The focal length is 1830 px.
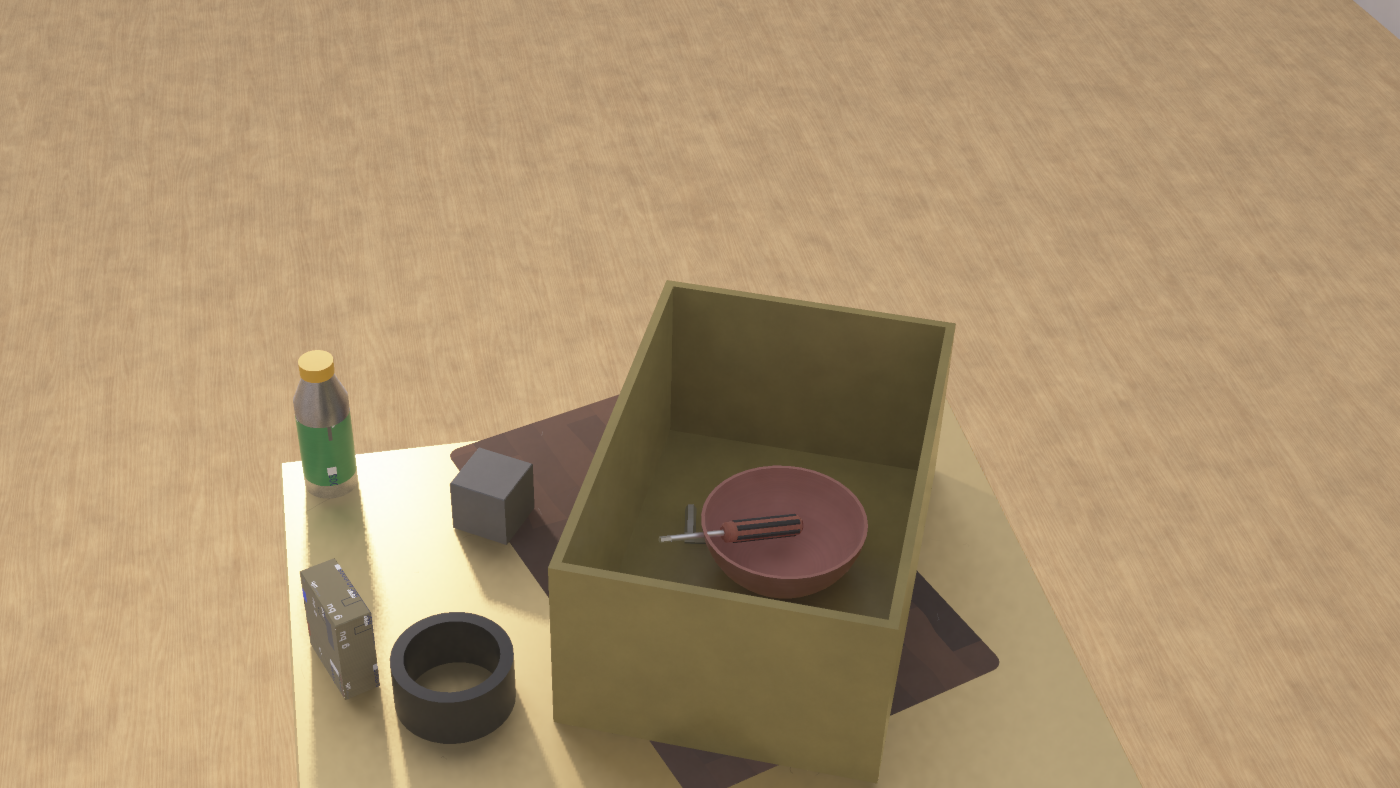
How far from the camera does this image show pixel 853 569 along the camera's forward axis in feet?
5.228

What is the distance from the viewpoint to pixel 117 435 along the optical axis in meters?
2.991

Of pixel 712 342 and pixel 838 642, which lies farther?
pixel 712 342

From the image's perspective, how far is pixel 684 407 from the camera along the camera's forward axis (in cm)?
171.4

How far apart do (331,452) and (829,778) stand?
53.3cm

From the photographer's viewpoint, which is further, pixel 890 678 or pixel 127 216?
pixel 127 216

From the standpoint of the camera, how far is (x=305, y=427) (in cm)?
160.3

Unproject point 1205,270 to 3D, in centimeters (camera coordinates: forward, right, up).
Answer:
(344.8, 95.3, 23.3)

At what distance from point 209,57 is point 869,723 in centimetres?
303.6

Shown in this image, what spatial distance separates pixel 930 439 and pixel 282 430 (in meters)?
1.769

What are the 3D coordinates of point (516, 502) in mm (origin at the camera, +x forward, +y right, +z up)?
(1604, -161, -95)

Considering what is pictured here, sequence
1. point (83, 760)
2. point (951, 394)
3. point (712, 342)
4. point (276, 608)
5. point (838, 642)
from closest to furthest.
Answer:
point (838, 642) < point (712, 342) < point (83, 760) < point (276, 608) < point (951, 394)

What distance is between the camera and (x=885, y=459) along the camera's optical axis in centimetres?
169.9

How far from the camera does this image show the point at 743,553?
1.598 metres

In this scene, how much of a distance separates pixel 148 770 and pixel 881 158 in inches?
77.15

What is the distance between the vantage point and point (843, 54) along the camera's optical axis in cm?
407.4

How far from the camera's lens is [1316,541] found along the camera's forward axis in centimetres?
286.9
